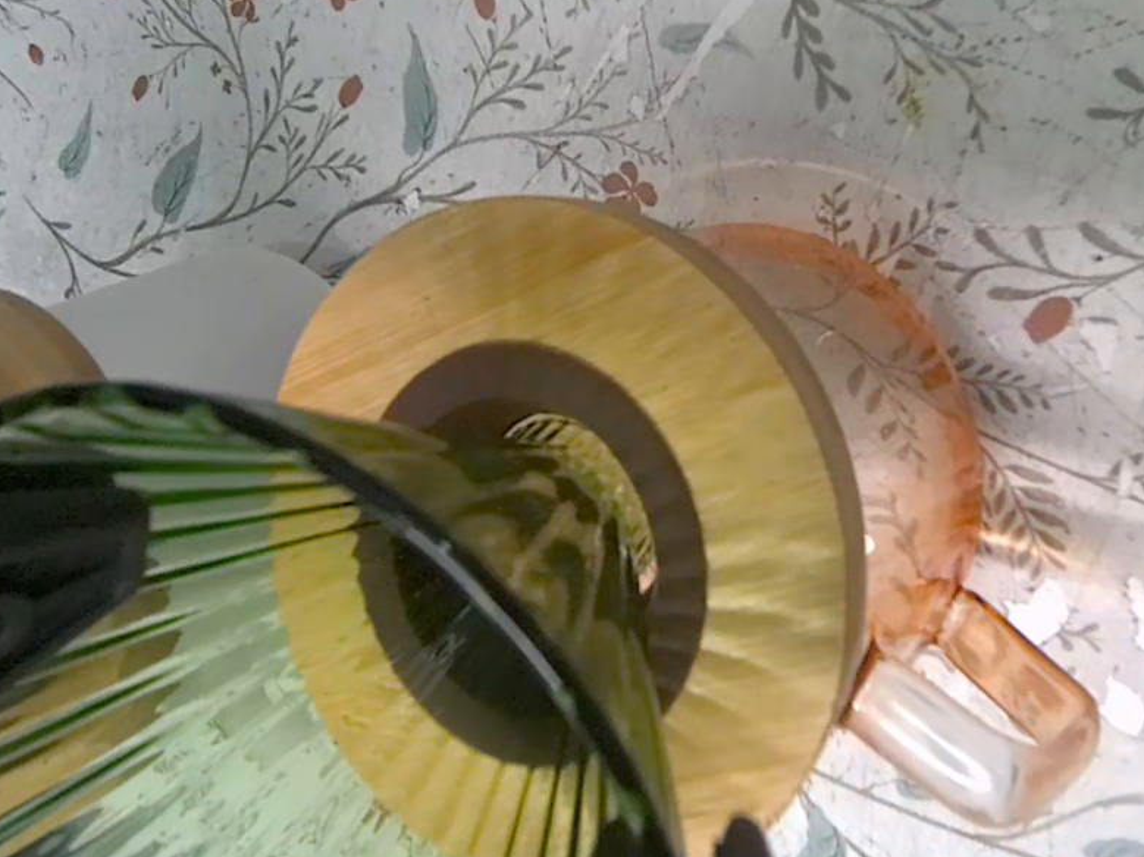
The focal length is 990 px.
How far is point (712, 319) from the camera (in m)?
0.132
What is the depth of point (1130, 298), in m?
0.203
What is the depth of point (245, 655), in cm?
13.9
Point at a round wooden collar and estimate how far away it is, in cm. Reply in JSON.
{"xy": [519, 305], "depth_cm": 14.0}
